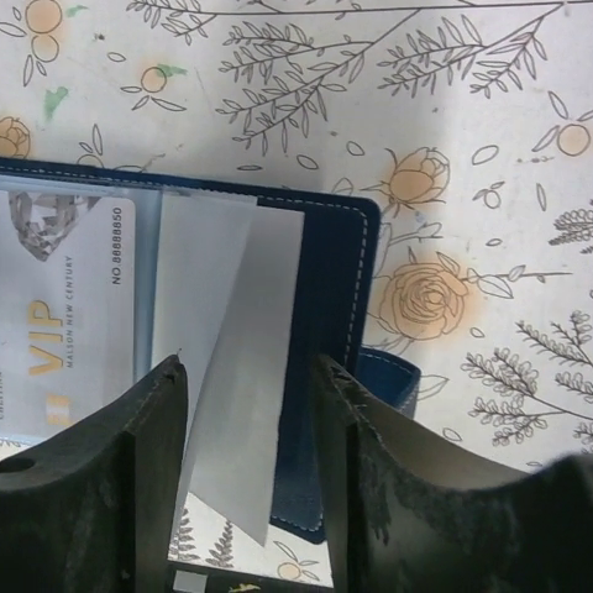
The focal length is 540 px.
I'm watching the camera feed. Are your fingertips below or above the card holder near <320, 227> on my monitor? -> Below
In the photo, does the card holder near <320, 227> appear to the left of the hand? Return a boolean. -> False
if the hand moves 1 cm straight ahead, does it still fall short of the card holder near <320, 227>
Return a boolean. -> True
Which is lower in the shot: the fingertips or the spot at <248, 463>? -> The spot at <248, 463>
